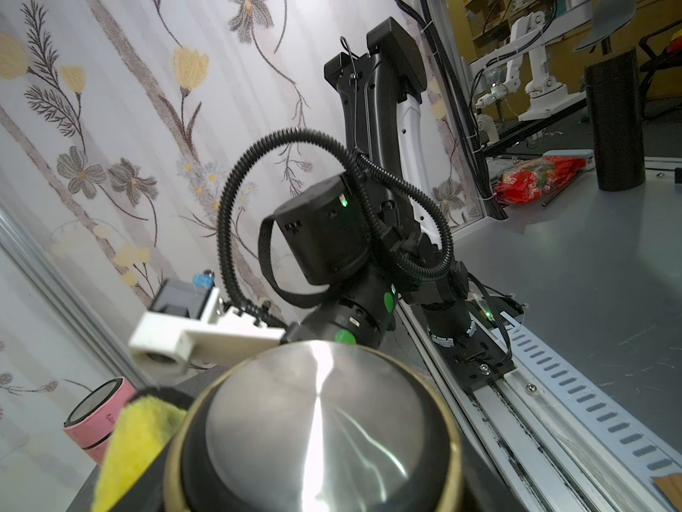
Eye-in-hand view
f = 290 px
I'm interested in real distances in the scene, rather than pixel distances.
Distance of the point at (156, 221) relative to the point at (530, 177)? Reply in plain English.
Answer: About 895mm.
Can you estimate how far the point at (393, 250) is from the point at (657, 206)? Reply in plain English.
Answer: My estimate is 596mm.
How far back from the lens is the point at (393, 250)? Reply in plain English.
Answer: Depth: 234mm.
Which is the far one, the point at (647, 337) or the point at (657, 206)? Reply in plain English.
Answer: The point at (657, 206) sits farther back.
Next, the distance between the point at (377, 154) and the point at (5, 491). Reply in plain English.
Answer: About 784mm apart.
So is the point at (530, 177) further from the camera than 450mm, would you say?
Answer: yes
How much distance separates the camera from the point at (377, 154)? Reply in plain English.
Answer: Its depth is about 295mm.
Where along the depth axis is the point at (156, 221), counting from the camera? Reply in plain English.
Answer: It's 647mm away.
